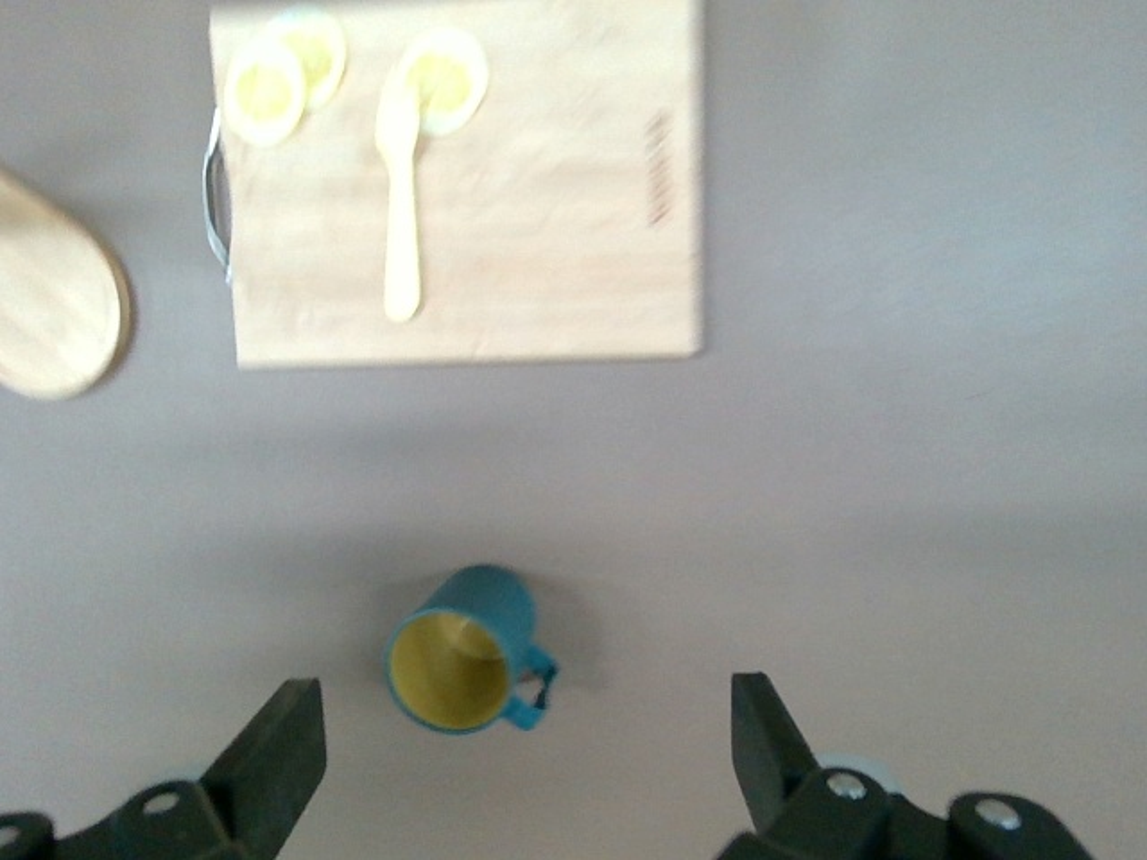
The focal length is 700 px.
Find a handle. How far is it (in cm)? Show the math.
Pixel: (404, 278)
Edges: (402, 160), (402, 321)
Apparent span = 321 - 160 = 161 px
Physical span ≈ 10.5 cm
Distance = focal length × physical span / apparent span = 700 × 10.5 / 161 = 45.7 cm
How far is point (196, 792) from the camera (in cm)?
10.7
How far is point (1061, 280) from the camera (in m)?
0.43
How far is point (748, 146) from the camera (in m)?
0.45
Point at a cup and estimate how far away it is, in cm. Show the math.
Pixel: (456, 658)
Edges: (391, 689), (533, 635)
Apparent span = √((533 - 391)² + (689 - 635)²) = 152 px
Physical span ≈ 9.5 cm
Distance = focal length × physical span / apparent span = 700 × 9.5 / 152 = 43.8 cm
